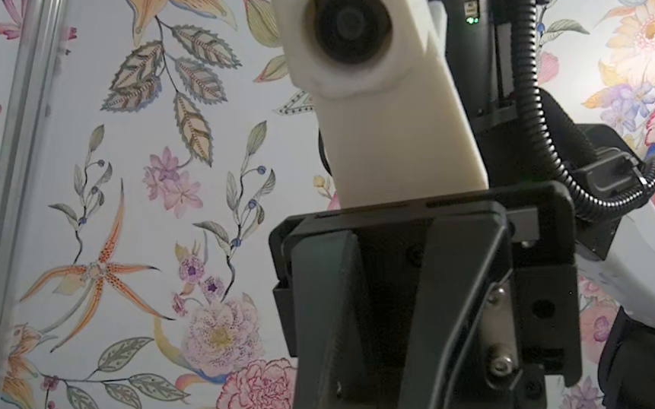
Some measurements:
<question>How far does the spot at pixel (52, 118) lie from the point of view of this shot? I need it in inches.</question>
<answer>30.4 in.</answer>
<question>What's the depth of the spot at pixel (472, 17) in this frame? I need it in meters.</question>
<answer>0.217 m.</answer>
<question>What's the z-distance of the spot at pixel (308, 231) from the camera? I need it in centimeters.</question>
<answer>16.9 cm.</answer>
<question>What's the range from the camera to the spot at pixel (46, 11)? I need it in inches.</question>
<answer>29.7 in.</answer>
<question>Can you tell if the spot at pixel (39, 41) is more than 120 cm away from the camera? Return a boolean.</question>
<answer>False</answer>
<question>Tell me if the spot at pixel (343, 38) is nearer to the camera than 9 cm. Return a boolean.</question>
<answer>False</answer>
